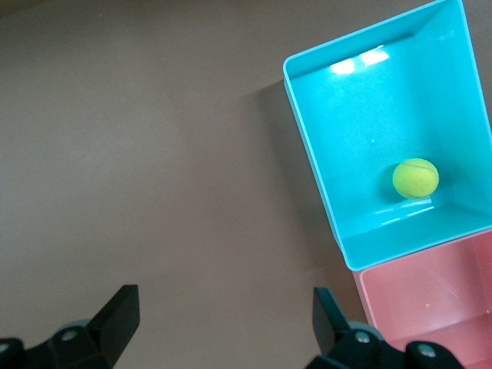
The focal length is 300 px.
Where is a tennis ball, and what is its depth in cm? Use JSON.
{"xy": [415, 177], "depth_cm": 46.5}
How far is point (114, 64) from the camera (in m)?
0.496
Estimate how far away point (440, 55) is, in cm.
44.2
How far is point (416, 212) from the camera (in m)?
0.528
